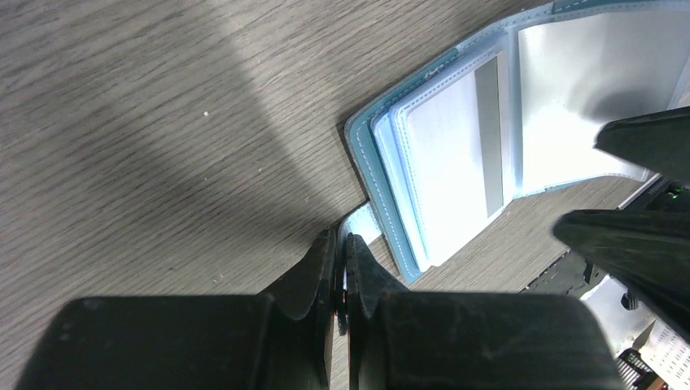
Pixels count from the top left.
[request] Not the pixel distance, the real one: how far is pixel (178,299) from pixel (600,287) (m)? Return JSON.
[reply] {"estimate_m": 0.492}
[request] is pixel (530,222) nearer to camera compared to pixel (511,183)
Return JSON.
[reply] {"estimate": false}
[request] What's nearer the camera in this picture, pixel (342,185) or pixel (600,287)? Return JSON.
[reply] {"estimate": "pixel (342,185)"}
[request] Out of pixel (489,211) and pixel (305,119), which is closer in? Return JSON.
[reply] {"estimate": "pixel (305,119)"}
[request] Give me the depth of pixel (178,299). Use m. Return JSON.
[reply] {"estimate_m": 0.034}
[request] Give an estimate of the distance between pixel (511,183) and pixel (305,119). Use m. Return JSON.
[reply] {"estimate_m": 0.123}
[request] Could you work out the distance between pixel (489,211) and pixel (342,185) (m)? Return JSON.
[reply] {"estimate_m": 0.091}
